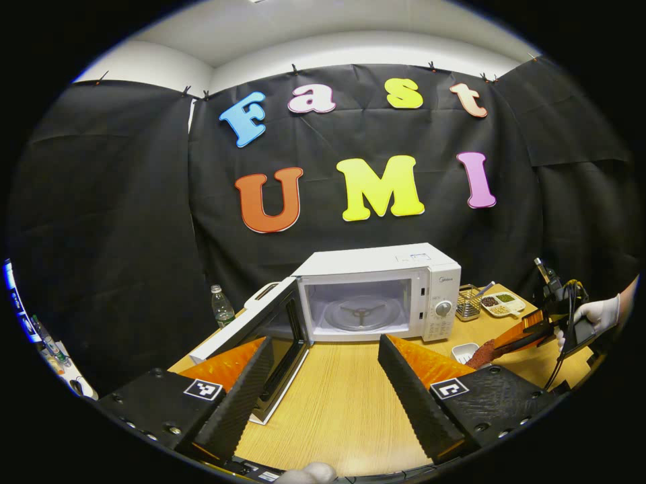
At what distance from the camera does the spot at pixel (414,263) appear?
About 453 mm

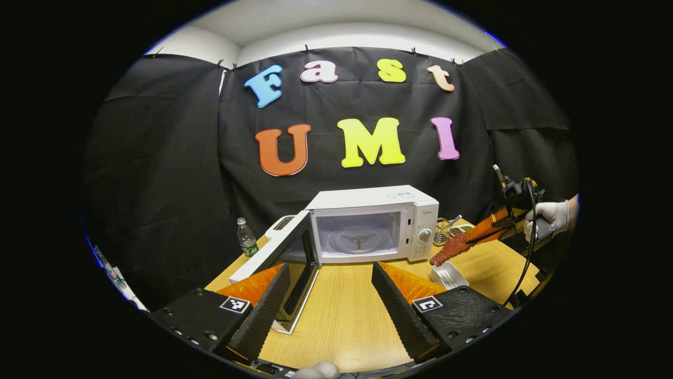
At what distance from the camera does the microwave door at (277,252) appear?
About 265 mm

